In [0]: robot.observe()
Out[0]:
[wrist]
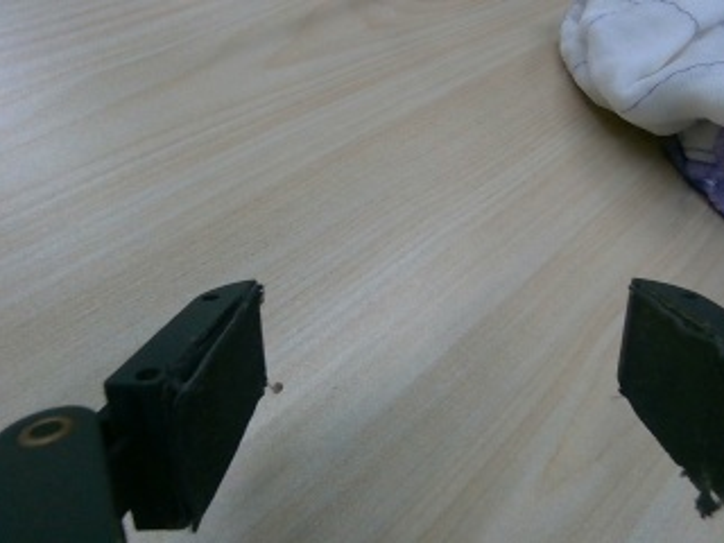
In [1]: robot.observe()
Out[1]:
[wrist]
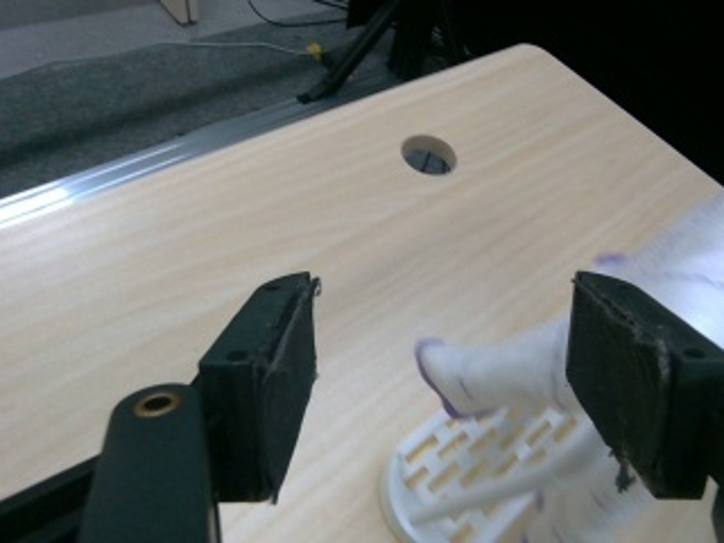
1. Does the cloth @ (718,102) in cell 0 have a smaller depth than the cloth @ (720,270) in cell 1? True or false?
false
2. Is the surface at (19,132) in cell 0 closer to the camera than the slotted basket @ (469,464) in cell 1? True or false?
true
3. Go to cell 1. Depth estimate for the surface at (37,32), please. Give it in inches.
53 inches
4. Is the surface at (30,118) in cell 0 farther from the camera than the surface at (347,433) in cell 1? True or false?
false
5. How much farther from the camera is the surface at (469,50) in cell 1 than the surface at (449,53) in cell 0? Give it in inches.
45 inches
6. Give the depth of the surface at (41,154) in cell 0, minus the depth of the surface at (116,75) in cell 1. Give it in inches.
-45 inches
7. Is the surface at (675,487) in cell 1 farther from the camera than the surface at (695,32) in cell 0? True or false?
false
